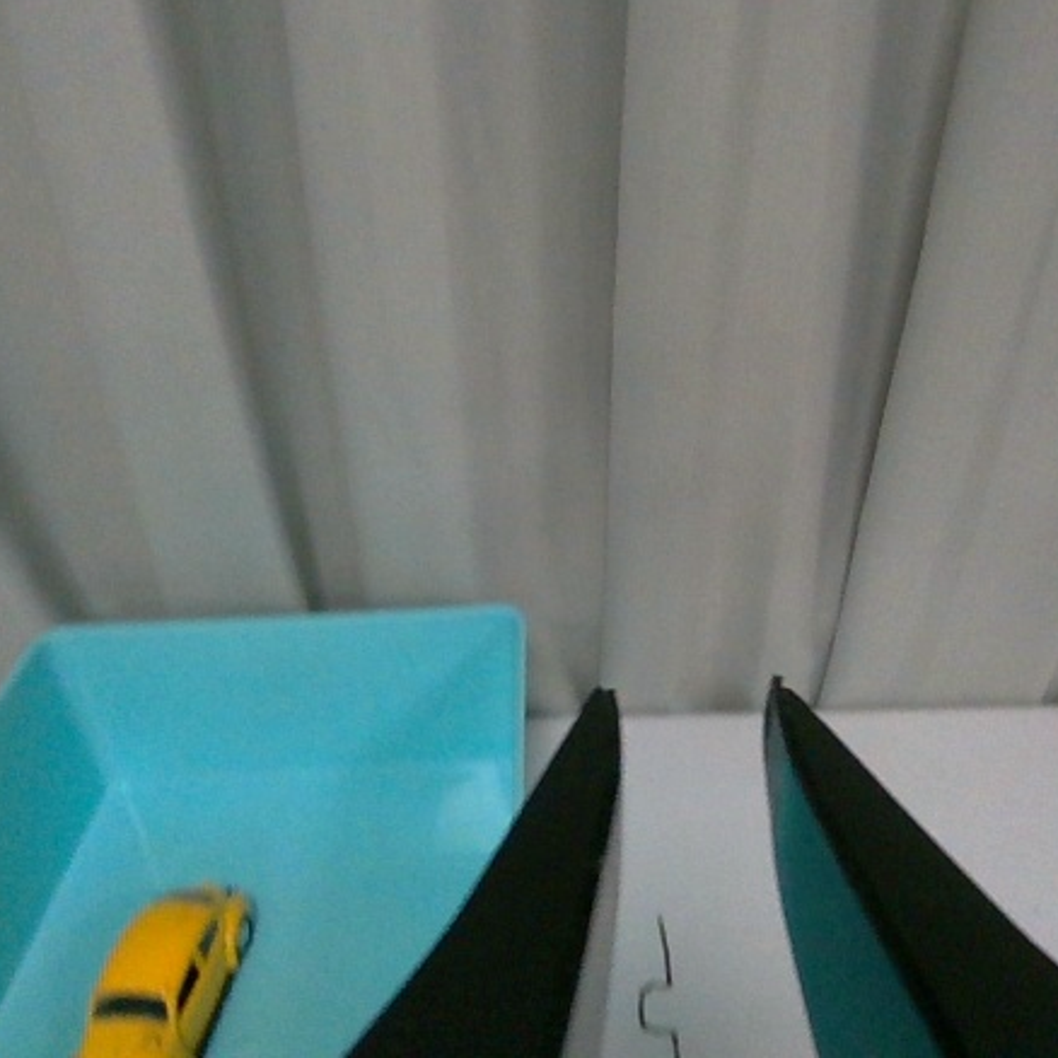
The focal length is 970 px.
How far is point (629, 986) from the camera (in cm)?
42.1
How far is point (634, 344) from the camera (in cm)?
41.5
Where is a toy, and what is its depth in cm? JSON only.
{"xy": [160, 979], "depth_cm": 38.0}
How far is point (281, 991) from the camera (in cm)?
41.6
